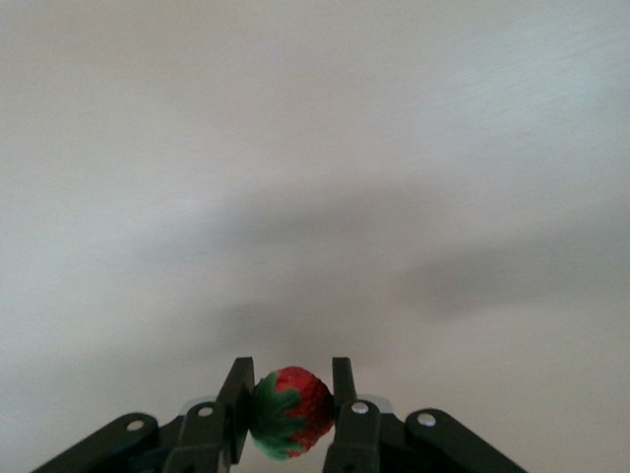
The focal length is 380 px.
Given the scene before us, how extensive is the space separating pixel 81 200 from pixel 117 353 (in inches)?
4.72

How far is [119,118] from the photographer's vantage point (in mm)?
257

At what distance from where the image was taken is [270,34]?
0.226 metres

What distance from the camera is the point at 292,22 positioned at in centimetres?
22.2

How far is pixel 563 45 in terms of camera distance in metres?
0.196

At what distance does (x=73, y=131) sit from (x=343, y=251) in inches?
8.18

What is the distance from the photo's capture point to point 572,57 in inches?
7.73

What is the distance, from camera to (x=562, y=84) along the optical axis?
0.655ft

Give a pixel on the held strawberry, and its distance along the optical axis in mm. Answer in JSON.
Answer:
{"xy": [288, 413], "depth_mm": 131}

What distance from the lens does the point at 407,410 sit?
24.9cm

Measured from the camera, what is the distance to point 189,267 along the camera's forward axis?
0.267m

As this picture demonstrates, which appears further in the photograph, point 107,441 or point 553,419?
point 553,419

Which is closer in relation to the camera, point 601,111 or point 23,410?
point 601,111

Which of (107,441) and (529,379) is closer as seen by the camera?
(107,441)

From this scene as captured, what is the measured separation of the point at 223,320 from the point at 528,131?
22.4cm

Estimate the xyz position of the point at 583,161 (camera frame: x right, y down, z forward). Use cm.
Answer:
(14.4, -4.2, 20.5)

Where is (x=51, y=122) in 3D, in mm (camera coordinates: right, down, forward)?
(-189, -82, 269)

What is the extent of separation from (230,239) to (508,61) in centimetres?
19.4
